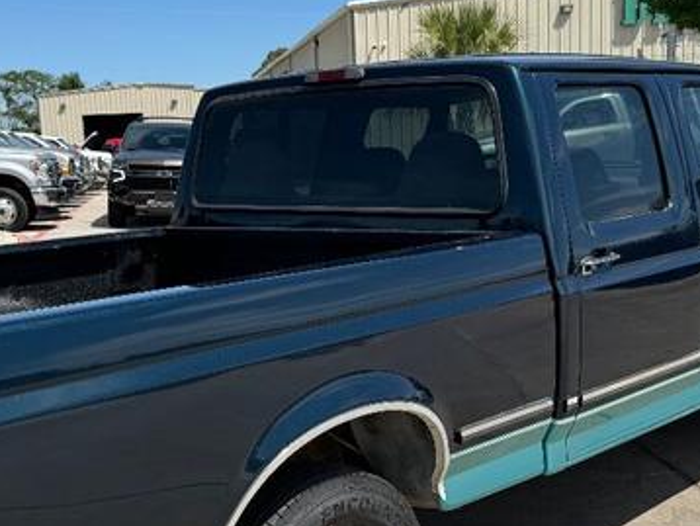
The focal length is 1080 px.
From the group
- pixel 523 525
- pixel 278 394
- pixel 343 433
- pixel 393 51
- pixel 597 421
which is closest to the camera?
pixel 278 394

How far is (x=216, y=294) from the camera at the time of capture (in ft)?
8.15

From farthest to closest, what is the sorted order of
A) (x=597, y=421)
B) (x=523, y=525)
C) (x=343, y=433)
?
(x=523, y=525), (x=597, y=421), (x=343, y=433)

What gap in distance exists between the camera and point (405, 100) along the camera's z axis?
13.1 ft

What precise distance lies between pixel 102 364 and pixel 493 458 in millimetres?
1527

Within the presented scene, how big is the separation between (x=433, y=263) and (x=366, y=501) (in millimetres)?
701

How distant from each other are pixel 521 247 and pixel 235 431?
1309 millimetres

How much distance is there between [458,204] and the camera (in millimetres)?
3779

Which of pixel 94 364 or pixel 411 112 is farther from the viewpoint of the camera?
pixel 411 112

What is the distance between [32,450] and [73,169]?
17948mm

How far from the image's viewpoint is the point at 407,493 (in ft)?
10.6

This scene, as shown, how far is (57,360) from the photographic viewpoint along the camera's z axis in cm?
214

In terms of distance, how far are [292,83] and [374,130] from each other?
451 mm

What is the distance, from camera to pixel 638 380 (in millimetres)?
3961

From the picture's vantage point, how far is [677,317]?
4.16 m

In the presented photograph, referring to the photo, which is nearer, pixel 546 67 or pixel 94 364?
pixel 94 364

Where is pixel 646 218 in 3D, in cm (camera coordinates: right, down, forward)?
(107, -16, 404)

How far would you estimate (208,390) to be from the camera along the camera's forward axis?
7.96 feet

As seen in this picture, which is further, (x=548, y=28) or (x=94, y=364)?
(x=548, y=28)

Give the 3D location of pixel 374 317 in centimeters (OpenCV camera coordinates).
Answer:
(6, 15, 287)

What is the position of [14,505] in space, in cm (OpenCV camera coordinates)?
(-67, 48, 209)

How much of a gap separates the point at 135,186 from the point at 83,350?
1464 centimetres

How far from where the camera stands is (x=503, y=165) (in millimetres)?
3662
